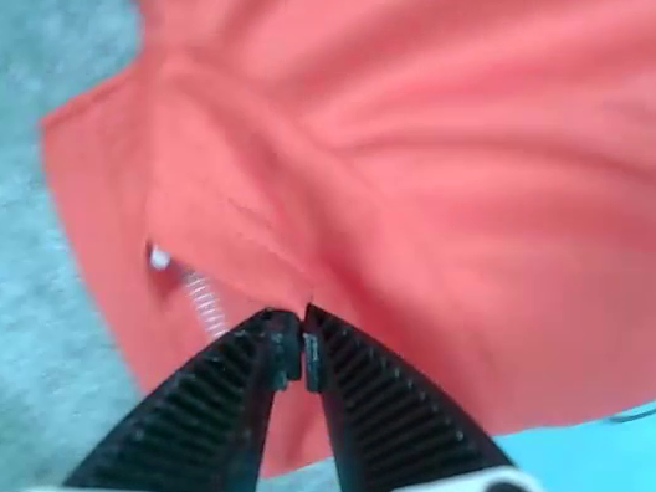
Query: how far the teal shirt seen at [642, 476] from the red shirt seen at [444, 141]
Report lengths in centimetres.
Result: 14.0cm.
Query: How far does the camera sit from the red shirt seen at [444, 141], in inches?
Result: 5.6in.
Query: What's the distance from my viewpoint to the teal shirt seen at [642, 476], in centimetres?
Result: 19.1cm.
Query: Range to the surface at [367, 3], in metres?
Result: 0.130m.
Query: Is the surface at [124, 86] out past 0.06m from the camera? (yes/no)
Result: Yes.
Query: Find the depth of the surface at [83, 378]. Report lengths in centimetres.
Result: 18.4cm.
